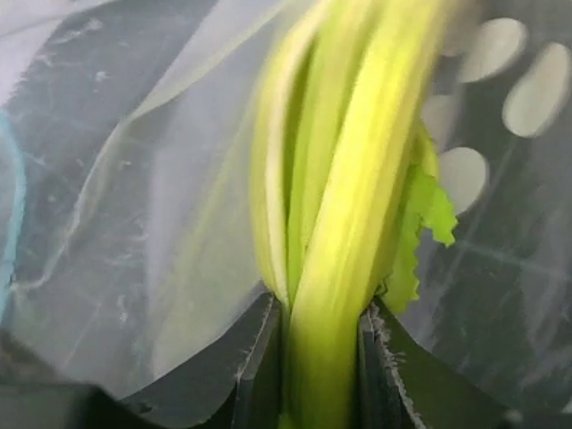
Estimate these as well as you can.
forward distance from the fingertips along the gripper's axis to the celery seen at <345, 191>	6 millimeters
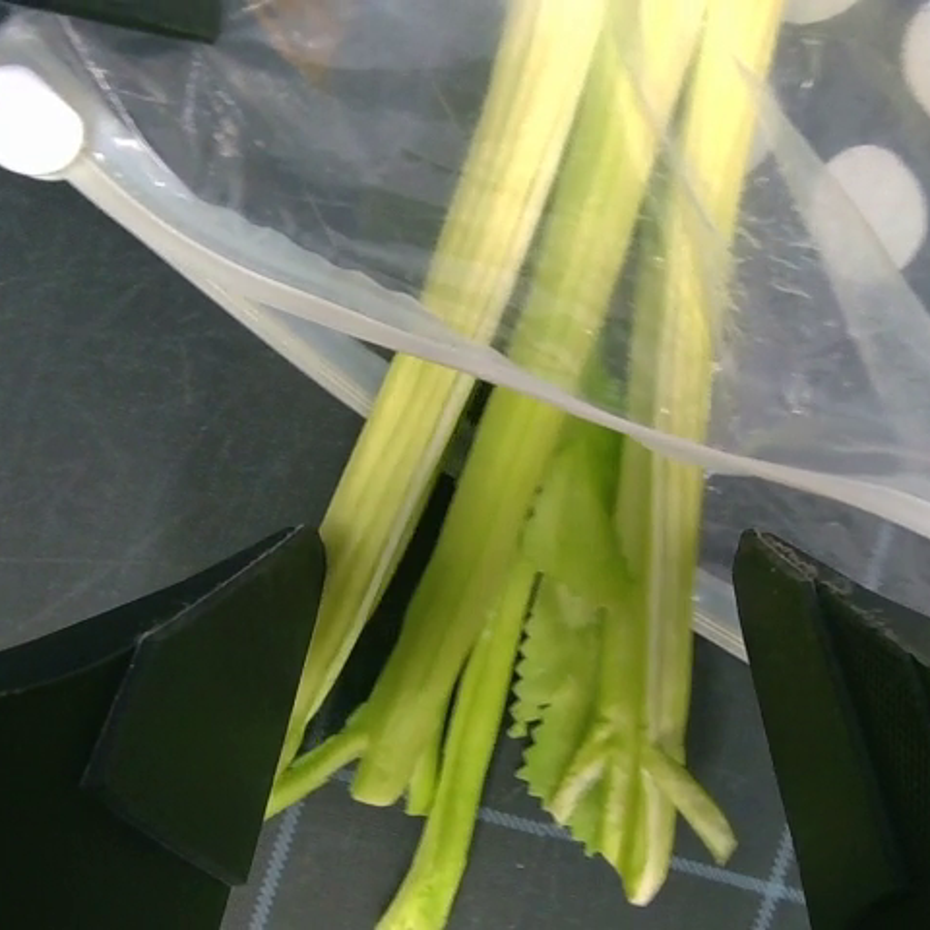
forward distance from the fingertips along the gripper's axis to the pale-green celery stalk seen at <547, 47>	69 millimeters
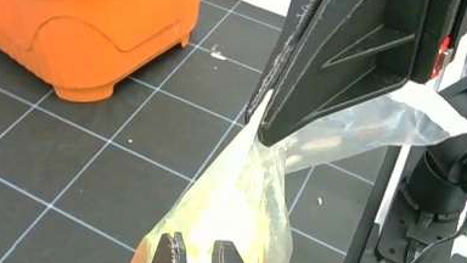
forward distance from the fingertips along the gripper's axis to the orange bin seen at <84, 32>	353 millimeters
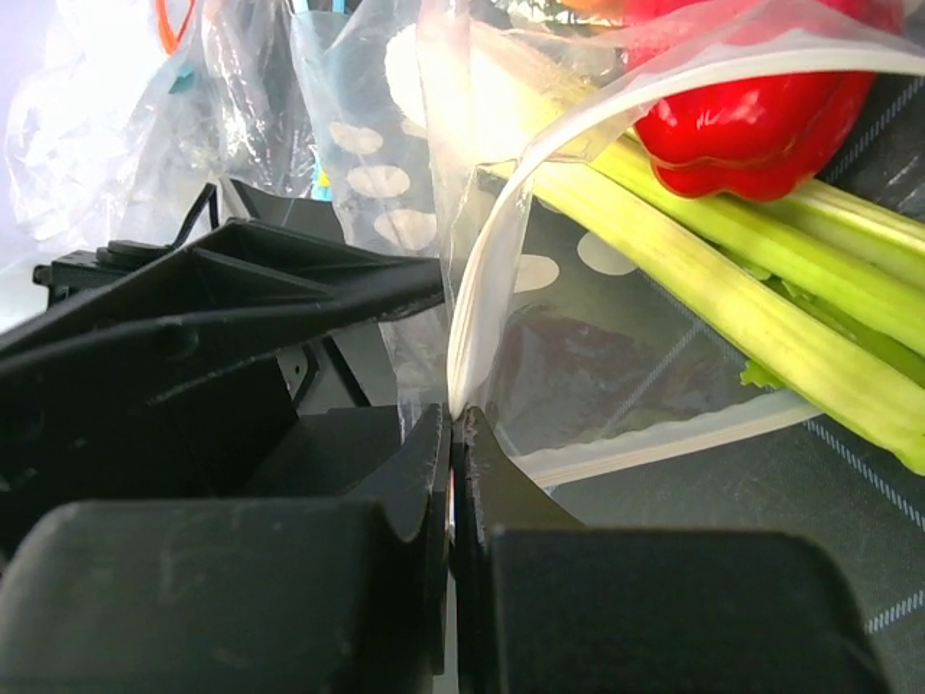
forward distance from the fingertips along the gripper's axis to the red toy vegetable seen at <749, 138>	52 millimeters
